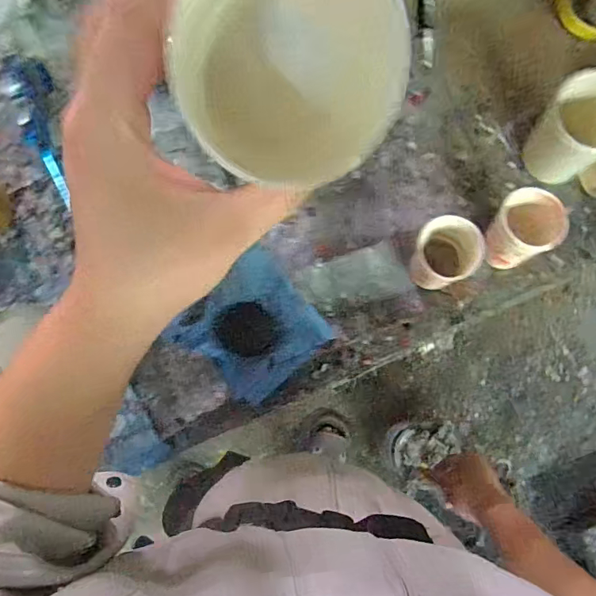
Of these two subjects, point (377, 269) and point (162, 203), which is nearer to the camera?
point (162, 203)

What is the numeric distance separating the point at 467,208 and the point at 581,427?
128.0cm

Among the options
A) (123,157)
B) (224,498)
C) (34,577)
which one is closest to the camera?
(123,157)

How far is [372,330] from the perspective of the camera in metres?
0.59

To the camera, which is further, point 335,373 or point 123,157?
point 335,373

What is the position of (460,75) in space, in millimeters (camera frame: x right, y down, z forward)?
(202, -271, 654)

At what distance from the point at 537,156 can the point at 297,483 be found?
48.2 cm

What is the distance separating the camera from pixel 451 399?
1516mm

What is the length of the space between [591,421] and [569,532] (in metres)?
0.36

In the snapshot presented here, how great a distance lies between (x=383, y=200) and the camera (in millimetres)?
619

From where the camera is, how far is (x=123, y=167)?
20.2 cm

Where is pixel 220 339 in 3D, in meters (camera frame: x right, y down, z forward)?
(-0.089, 0.051, 0.551)

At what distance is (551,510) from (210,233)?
1662 millimetres

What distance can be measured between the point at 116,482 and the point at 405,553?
9.42 inches

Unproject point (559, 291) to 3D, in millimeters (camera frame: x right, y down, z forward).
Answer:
(877, -11, 1651)

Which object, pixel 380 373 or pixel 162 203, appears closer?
pixel 162 203

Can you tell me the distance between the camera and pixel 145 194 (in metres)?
0.21

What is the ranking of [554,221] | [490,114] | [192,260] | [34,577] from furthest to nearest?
[490,114], [554,221], [34,577], [192,260]

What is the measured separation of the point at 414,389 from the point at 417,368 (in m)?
0.07

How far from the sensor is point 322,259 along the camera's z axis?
58.8cm

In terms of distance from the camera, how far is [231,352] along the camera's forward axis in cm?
55.6

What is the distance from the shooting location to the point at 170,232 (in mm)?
221

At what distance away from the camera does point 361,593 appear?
23.4 centimetres
